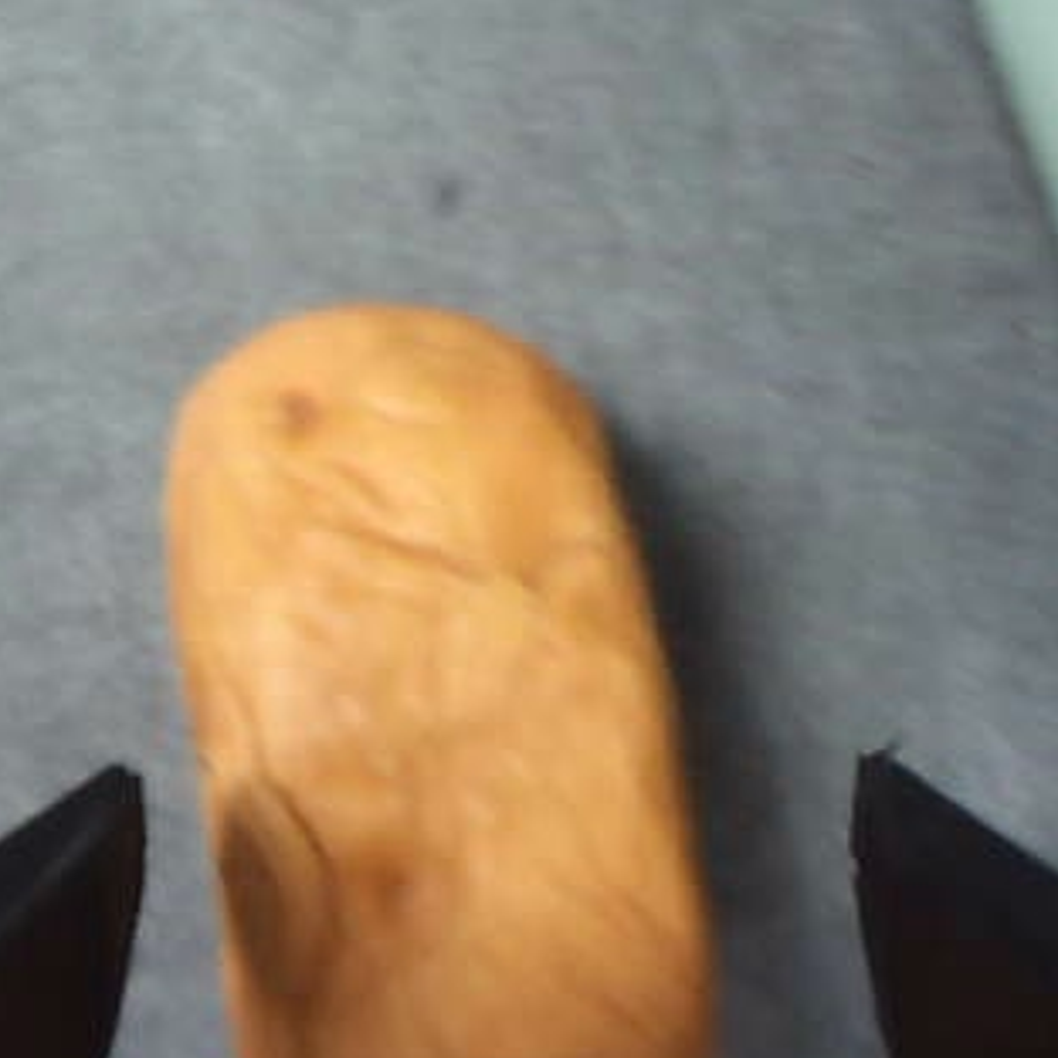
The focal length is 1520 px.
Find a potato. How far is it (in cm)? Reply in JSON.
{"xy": [473, 978], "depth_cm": 12.9}
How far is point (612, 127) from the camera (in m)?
0.204
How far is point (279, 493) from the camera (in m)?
0.143
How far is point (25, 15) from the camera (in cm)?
20.6
